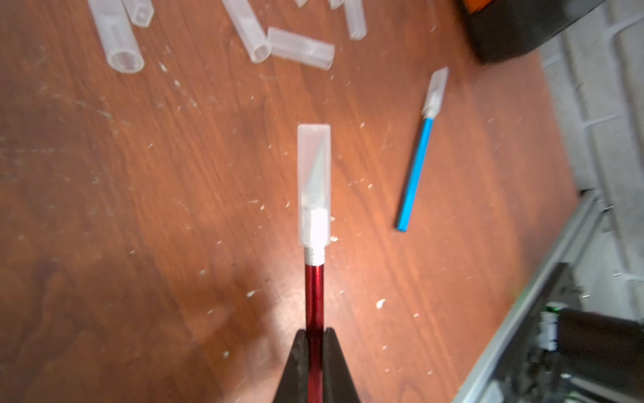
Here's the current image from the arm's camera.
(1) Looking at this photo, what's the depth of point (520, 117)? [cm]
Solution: roughly 29.5 cm
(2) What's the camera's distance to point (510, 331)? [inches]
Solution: roughly 9.3 in
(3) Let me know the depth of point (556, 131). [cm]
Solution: roughly 35.0 cm
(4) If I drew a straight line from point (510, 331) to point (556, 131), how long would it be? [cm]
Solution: roughly 30.9 cm
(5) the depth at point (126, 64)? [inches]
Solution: roughly 4.1 in
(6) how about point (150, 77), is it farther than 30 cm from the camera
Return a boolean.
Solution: false
